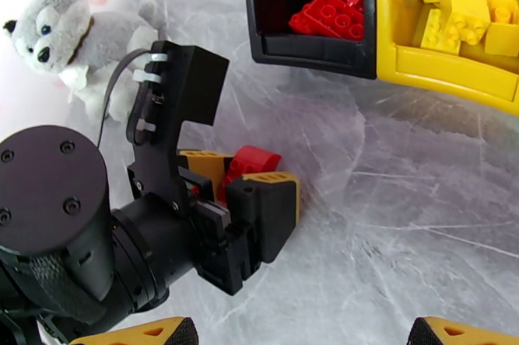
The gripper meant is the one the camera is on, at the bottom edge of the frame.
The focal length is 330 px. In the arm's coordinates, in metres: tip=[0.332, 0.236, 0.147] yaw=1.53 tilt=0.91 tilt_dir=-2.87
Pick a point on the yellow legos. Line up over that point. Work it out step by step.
Yellow legos: pixel (463, 6)
Spot straight below the gripper: (379, 311)
Error right in the image ≈ 0.096 m
Error up in the image ≈ 0.192 m
Image right, in the arm's axes = (cos(yaw), sin(yaw)) = (cos(1.53), sin(1.53)) = (0.041, 0.999)
Image up, in the arm's axes = (-sin(yaw), cos(yaw)) = (-0.999, 0.041)
Move = error right × image right + error up × image up = 0.096 × (0.041, 0.999) + 0.192 × (-0.999, 0.041) = (-0.188, 0.104) m
Goal = tip + move = (0.332, 0.236) + (-0.188, 0.104) = (0.144, 0.340) m
Length of the move = √((-0.188)² + 0.104²) = 0.215 m
Lined up before the move (within 0.02 m)? 0.215 ≥ 0.02, so no
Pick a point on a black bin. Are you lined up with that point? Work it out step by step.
Black bin: pixel (315, 60)
Spot straight below the gripper: (379, 311)
Error right in the image ≈ -0.028 m
Error up in the image ≈ 0.192 m
Image right, in the arm's axes = (cos(yaw), sin(yaw)) = (cos(1.53), sin(1.53)) = (0.041, 0.999)
Image up, in the arm's axes = (-sin(yaw), cos(yaw)) = (-0.999, 0.041)
Move = error right × image right + error up × image up = -0.028 × (0.041, 0.999) + 0.192 × (-0.999, 0.041) = (-0.193, -0.020) m
Goal = tip + move = (0.332, 0.236) + (-0.193, -0.020) = (0.139, 0.216) m
Length of the move = √((-0.193)² + (-0.020)²) = 0.194 m
Lined up (within 0.02 m)? 0.194 ≥ 0.02, so no
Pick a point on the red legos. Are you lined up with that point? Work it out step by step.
Red legos: pixel (334, 2)
Spot straight below the gripper: (379, 311)
Error right in the image ≈ -0.004 m
Error up in the image ≈ 0.250 m
Image right, in the arm's axes = (cos(yaw), sin(yaw)) = (cos(1.53), sin(1.53)) = (0.041, 0.999)
Image up, in the arm's axes = (-sin(yaw), cos(yaw)) = (-0.999, 0.041)
Move = error right × image right + error up × image up = -0.004 × (0.041, 0.999) + 0.250 × (-0.999, 0.041) = (-0.250, 0.006) m
Goal = tip + move = (0.332, 0.236) + (-0.250, 0.006) = (0.082, 0.242) m
Length of the move = √((-0.250)² + 0.006²) = 0.250 m
Lined up (within 0.02 m)? 0.250 ≥ 0.02, so no
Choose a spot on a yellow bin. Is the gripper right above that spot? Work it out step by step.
Yellow bin: pixel (447, 72)
Spot straight below the gripper: (379, 311)
Error right in the image ≈ 0.070 m
Error up in the image ≈ 0.150 m
Image right, in the arm's axes = (cos(yaw), sin(yaw)) = (cos(1.53), sin(1.53)) = (0.041, 0.999)
Image up, in the arm's axes = (-sin(yaw), cos(yaw)) = (-0.999, 0.041)
Move = error right × image right + error up × image up = 0.070 × (0.041, 0.999) + 0.150 × (-0.999, 0.041) = (-0.147, 0.076) m
Goal = tip + move = (0.332, 0.236) + (-0.147, 0.076) = (0.185, 0.312) m
Length of the move = √((-0.147)² + 0.076²) = 0.165 m
Lined up (within 0.02 m)? 0.165 ≥ 0.02, so no
